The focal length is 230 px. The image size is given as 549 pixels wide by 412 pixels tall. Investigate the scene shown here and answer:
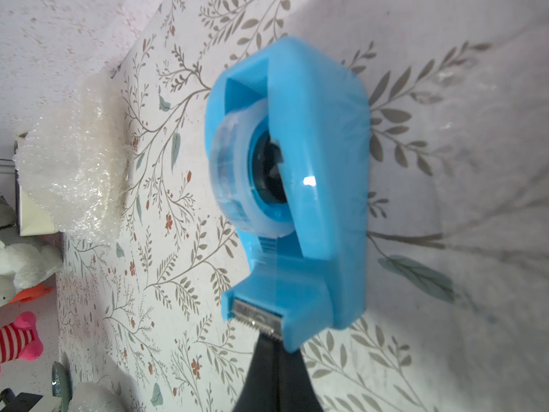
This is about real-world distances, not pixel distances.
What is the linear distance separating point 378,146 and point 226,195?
0.062 metres

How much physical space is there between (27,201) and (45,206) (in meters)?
0.336

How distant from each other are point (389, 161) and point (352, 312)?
5.7cm

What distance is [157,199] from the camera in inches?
8.81

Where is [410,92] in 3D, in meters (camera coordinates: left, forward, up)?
(-0.050, 0.083, 0.039)

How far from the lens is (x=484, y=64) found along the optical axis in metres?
0.070

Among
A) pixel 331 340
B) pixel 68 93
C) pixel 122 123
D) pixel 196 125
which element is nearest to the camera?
pixel 331 340

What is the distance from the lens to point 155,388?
239mm

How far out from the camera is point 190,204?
0.185 metres

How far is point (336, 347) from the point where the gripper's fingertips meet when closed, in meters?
0.031

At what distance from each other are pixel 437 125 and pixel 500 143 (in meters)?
0.018

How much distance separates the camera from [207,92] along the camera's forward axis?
0.544 ft

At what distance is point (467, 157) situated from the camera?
7.3 centimetres

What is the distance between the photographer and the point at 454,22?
0.243ft

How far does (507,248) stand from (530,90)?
0.043 metres

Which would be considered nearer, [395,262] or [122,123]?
[395,262]

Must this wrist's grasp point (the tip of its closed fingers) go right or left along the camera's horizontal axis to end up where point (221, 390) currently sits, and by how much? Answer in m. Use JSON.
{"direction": "left", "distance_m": 0.040}

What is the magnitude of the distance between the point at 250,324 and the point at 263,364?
0.051 feet

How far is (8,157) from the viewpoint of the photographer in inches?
24.82

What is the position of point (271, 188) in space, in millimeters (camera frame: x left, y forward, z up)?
(1, 78, 6)

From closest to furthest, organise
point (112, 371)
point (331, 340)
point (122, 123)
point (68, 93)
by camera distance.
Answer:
point (331, 340) → point (122, 123) → point (112, 371) → point (68, 93)

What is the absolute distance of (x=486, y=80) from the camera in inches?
2.75

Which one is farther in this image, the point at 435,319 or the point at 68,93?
the point at 68,93

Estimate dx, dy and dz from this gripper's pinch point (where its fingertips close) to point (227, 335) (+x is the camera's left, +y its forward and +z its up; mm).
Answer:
(34, 63, -33)

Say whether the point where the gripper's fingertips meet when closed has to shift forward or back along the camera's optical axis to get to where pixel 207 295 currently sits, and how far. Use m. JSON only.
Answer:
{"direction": "forward", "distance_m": 0.077}

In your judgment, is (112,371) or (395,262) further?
(112,371)

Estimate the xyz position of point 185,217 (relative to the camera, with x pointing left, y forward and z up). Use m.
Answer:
(0.073, 0.191, -0.009)
